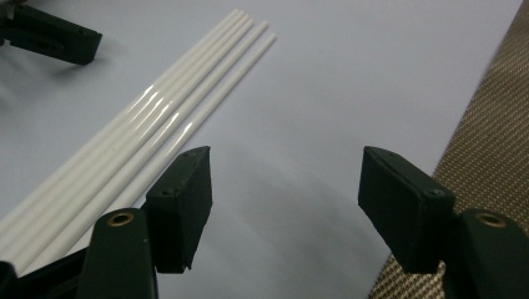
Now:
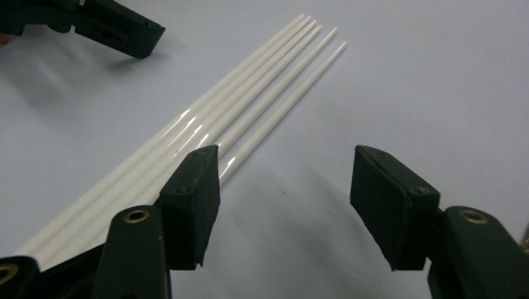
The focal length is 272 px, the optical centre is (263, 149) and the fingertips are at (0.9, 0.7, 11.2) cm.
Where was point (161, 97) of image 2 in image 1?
[104, 99]
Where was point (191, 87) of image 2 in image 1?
[132, 87]
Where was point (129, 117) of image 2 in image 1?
[73, 121]
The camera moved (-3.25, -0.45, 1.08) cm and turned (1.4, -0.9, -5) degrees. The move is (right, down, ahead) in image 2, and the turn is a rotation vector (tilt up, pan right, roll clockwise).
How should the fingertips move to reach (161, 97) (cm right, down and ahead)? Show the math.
Same point in image 1: (104, 99)
Lens distortion: small
With the camera's turn undone = (104, 99) rotated by (-1.4, 0.9, 5) degrees = (115, 93)
Shift in x = 115 - 161 = -46 px
Pixels from centre = 115 - 263 = -148 px
Depth = (focal length * move right - pixels from centre * move ahead) / shift = (272 * (-3.25) - (-148) * 1.08) / (-46) = (-884 - (-159.84)) / (-46) = -724.16 / (-46) = 15.7 cm
Right of the camera = (x - centre x) * depth / focal length = (161 - 263) * 15.7 / 272 = -5.9 cm
Down from the camera = (y - centre y) * depth / focal length = (97 - 149) * 15.7 / 272 = -3.0 cm
From the fingertips = (right, down, depth) - fingertips = (-5.9, -3.0, 15.7) - (0.9, 0.7, 11.2) = (-6.8, -3.7, 4.5) cm
Between the fingers? no
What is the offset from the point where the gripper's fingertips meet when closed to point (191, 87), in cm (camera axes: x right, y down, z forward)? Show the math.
Same point in image 1: (132, 87)
Lens distortion: small
With the camera's turn undone = (132, 87) rotated by (-1.4, 0.9, 5) degrees = (143, 84)
Shift in x = 143 - 191 = -48 px
Pixels from centre = 143 - 263 = -120 px
Depth = (focal length * move right - pixels from centre * move ahead) / shift = (272 * (-3.25) - (-120) * 1.08) / (-48) = (-884 - (-129.6)) / (-48) = -754.4 / (-48) = 15.7 cm
Right of the camera = (x - centre x) * depth / focal length = (191 - 263) * 15.7 / 272 = -4.2 cm
Down from the camera = (y - centre y) * depth / focal length = (87 - 149) * 15.7 / 272 = -3.6 cm
From the fingertips = (right, down, depth) - fingertips = (-4.2, -3.6, 15.7) - (0.9, 0.7, 11.2) = (-5.1, -4.3, 4.5) cm
Between the fingers? no
